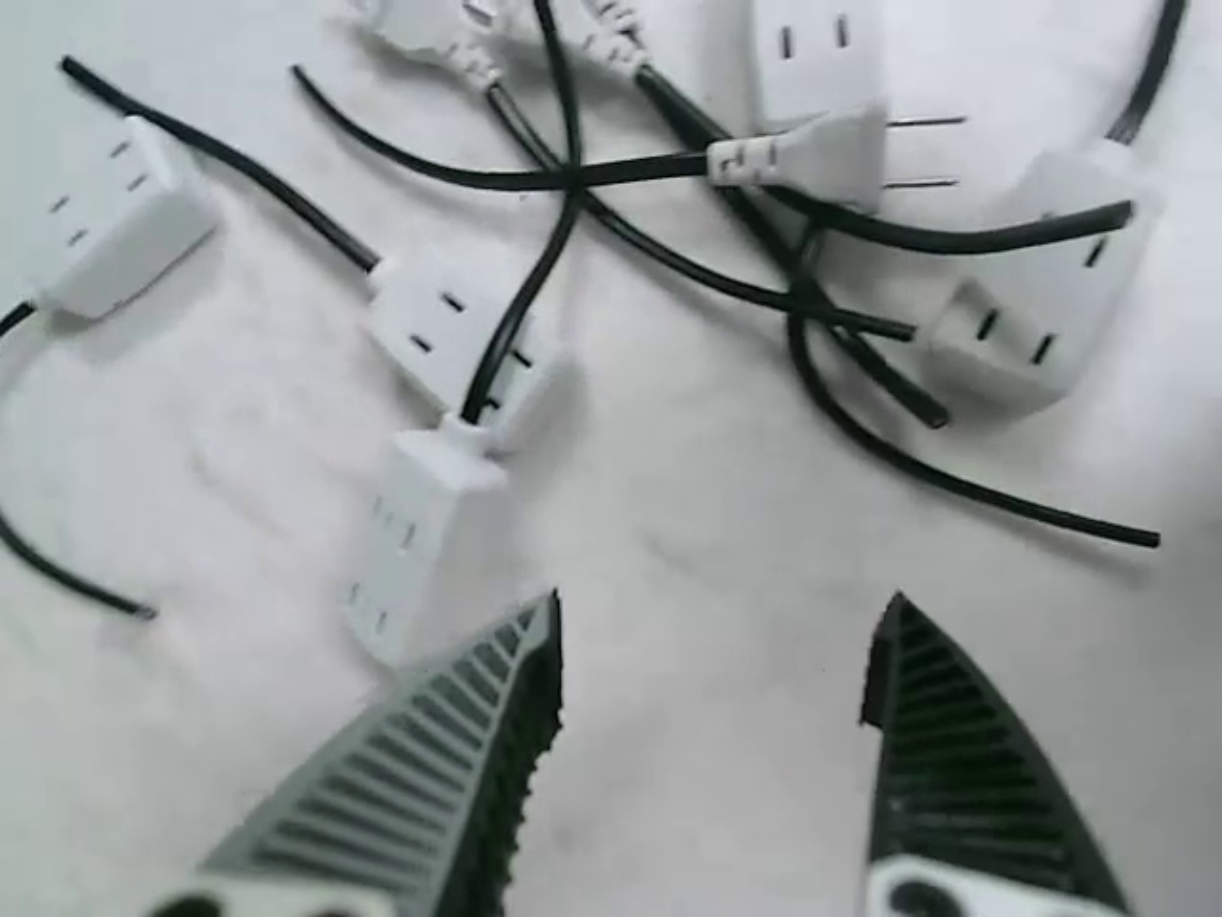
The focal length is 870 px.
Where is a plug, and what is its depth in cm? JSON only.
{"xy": [1020, 329], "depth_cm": 16.9}
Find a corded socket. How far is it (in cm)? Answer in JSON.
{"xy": [440, 574], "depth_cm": 19.2}
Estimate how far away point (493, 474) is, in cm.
19.2
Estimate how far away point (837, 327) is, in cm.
18.2
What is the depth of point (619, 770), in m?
0.19
